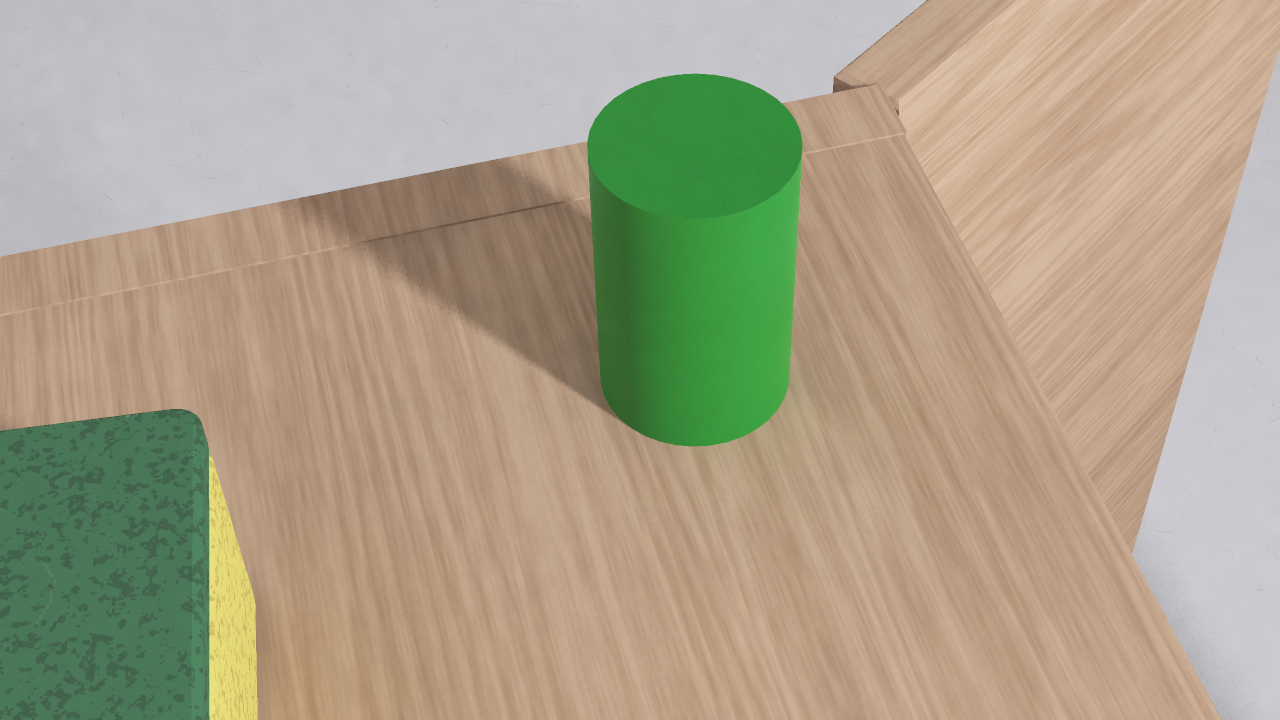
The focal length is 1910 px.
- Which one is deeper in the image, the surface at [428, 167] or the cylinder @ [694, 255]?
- the surface at [428, 167]
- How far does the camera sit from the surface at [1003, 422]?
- 279mm
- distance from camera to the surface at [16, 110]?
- 2182mm
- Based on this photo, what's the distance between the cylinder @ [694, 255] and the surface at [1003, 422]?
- 60mm
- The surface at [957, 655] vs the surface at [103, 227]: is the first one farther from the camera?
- no
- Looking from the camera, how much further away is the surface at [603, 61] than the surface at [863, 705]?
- 1969mm
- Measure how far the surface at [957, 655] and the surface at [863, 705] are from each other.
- 15mm
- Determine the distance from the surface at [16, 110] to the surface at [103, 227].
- 236mm
